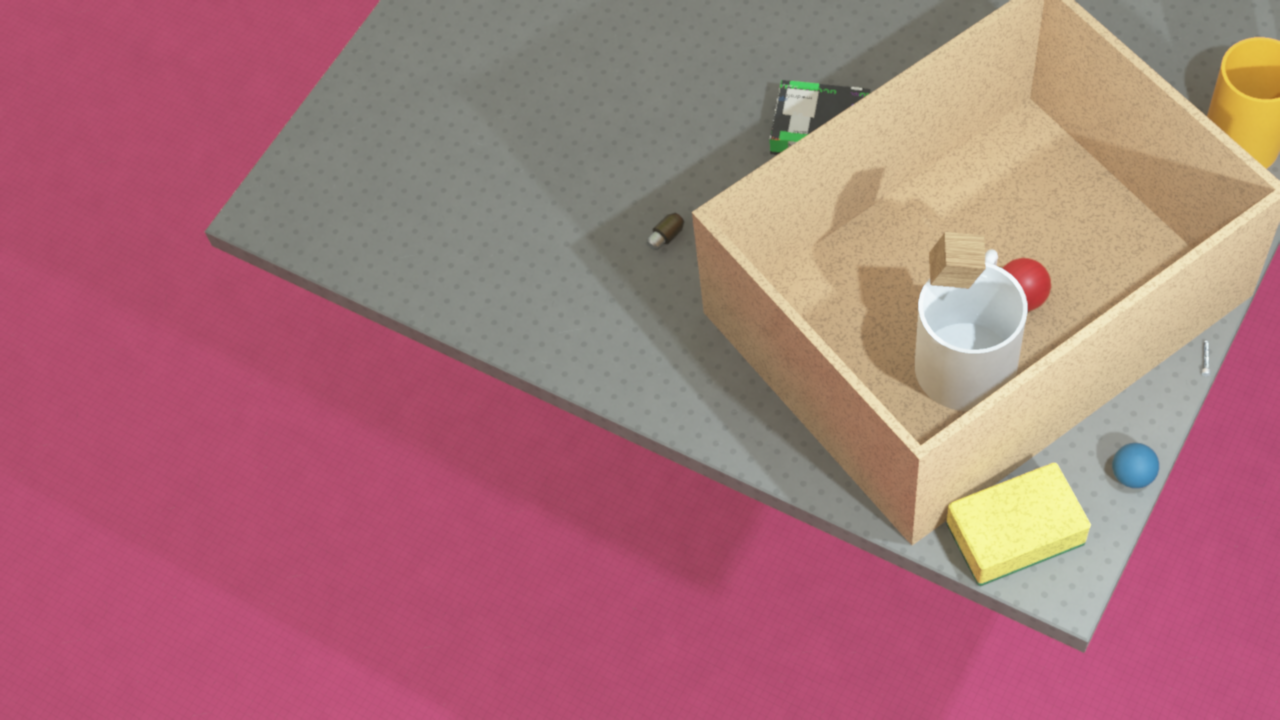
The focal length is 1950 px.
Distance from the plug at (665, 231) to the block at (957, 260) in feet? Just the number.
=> 1.0
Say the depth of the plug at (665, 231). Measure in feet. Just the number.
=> 6.0
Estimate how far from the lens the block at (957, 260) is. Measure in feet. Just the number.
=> 5.4
